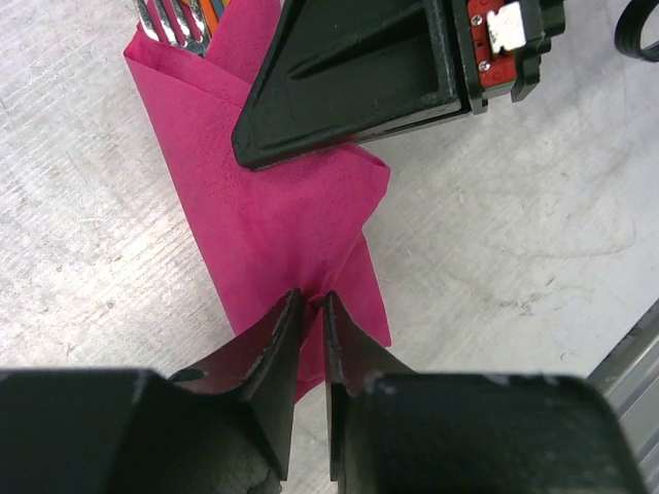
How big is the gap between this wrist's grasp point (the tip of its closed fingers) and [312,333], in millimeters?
18

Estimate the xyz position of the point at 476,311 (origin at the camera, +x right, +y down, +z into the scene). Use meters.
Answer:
(0.076, 0.031, 0.207)

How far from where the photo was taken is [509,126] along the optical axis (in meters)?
0.211

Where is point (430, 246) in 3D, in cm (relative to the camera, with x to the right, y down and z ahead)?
(5.2, -0.3, 20.2)

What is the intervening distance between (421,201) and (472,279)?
4.8 cm

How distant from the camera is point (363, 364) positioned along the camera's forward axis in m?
0.080

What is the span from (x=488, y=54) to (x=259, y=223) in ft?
0.333

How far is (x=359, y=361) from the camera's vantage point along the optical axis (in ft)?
0.271

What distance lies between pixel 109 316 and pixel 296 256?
0.085m

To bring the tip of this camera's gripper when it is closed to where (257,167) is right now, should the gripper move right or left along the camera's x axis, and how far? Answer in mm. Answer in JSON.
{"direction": "left", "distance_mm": 20}

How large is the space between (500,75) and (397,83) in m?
0.030

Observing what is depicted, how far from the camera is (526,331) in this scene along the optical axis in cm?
21.3

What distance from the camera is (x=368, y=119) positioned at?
11.5 cm

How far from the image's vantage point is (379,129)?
11.8 cm

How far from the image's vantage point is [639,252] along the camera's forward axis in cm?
22.8

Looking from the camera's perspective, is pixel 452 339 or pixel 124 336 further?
pixel 452 339

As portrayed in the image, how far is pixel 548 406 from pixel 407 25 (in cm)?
10.2

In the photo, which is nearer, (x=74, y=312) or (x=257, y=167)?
(x=257, y=167)

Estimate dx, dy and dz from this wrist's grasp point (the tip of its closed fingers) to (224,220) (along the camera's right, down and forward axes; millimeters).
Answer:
(-37, -30, 18)

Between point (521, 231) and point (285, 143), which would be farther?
point (521, 231)

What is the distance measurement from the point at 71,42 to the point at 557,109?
0.238m

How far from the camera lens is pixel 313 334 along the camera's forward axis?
0.160m

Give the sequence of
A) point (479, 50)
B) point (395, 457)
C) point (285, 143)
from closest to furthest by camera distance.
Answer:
point (395, 457) < point (479, 50) < point (285, 143)

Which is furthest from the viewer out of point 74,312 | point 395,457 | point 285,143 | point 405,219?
point 405,219

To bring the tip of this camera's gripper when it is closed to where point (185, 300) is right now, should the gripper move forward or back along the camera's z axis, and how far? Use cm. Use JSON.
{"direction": "forward", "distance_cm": 2.9}

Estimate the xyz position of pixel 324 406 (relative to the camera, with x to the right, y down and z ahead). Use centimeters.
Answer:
(-0.1, 7.3, 19.1)

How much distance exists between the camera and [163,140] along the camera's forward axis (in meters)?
0.166
